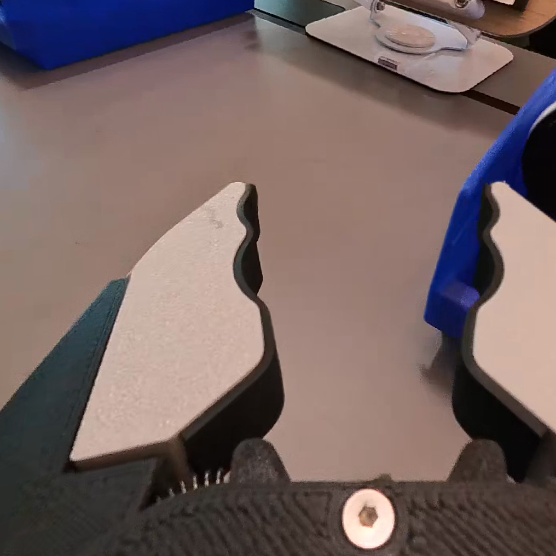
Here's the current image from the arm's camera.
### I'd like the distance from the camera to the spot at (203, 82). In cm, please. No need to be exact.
43 cm

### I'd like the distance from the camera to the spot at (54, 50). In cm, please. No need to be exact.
43 cm

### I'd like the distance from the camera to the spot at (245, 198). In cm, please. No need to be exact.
12 cm

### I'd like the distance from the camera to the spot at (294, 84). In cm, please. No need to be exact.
43 cm

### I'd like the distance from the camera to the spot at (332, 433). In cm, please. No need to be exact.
22 cm

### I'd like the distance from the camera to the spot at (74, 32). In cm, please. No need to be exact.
43 cm

